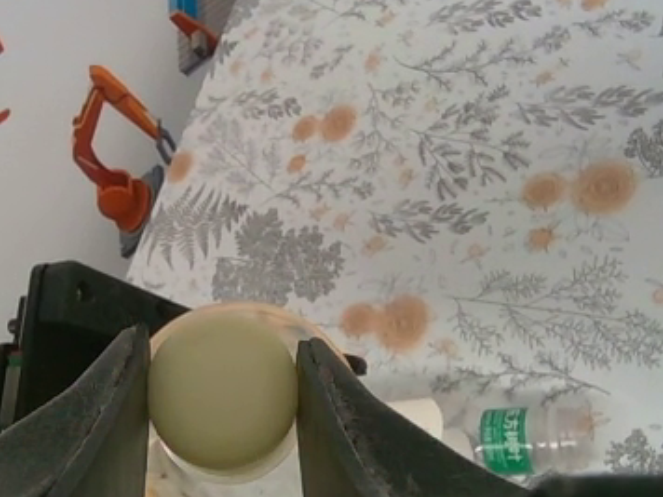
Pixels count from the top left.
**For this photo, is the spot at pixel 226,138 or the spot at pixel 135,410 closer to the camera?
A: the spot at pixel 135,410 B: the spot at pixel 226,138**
A

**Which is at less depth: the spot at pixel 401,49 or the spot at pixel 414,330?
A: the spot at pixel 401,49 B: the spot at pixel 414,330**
B

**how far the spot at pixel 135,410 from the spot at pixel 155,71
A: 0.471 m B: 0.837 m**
B

